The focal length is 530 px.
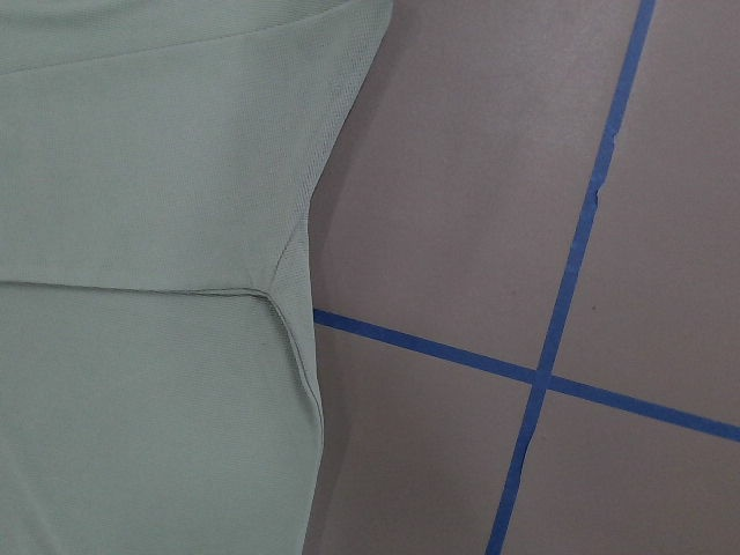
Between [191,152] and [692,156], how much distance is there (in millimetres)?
349

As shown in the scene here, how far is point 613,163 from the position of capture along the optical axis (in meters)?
0.37

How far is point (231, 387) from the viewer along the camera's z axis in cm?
37.6

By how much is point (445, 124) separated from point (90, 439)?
1.102 feet

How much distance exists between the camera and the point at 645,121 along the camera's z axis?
0.37 m

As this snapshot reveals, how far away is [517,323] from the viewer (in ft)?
1.21

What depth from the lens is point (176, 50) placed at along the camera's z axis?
0.38 meters

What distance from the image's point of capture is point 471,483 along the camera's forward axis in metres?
0.37

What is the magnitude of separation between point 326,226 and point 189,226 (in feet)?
0.32

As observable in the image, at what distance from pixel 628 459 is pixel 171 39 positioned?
435 millimetres

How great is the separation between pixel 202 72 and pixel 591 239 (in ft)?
0.98

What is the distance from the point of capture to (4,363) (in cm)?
38.2

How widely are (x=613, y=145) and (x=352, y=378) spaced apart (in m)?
0.24

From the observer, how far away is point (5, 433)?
381 millimetres

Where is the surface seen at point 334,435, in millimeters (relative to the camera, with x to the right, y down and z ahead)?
(-26, 112, 374)

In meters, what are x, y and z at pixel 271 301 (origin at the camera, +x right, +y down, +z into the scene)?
(-0.069, 0.017, 0.368)

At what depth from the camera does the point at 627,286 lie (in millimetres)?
366

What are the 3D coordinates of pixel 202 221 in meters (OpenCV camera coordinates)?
(-0.119, -0.039, 0.379)
